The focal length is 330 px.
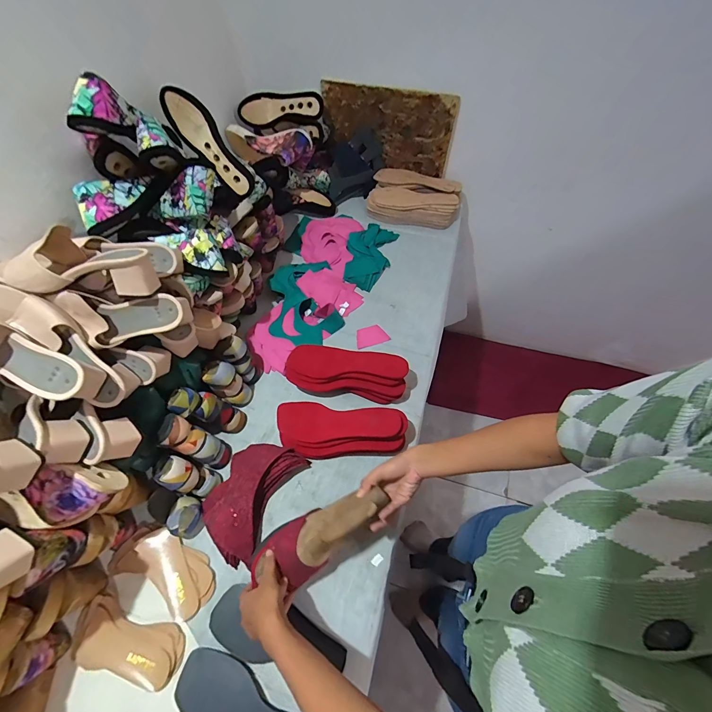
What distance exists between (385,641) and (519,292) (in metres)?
1.30

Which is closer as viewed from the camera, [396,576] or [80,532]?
[80,532]

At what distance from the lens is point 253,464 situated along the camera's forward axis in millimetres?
607

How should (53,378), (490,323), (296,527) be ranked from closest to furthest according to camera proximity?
(53,378)
(296,527)
(490,323)

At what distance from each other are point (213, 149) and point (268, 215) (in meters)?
0.17

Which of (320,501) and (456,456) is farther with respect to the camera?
(320,501)

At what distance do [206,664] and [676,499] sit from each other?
2.060 feet

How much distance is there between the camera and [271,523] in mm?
602

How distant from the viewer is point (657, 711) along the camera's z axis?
0.523 ft

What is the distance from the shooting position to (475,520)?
613mm

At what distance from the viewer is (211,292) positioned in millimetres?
666

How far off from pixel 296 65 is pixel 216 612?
1.22m

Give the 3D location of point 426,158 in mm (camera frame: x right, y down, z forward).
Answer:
(203, -568, 956)

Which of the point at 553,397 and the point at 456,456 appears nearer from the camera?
the point at 456,456

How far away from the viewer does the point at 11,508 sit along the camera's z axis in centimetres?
47.3

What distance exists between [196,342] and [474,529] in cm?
61.1

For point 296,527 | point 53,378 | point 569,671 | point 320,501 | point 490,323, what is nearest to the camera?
point 569,671

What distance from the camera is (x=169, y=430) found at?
0.57 metres

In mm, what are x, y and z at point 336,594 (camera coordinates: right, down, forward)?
(-31, 390, 545)

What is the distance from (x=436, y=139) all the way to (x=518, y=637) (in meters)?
1.05

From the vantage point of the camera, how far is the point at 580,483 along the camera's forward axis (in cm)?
28.4

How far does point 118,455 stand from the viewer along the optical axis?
49.1cm

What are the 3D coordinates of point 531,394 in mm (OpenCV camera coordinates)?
(848, 187, 1612)
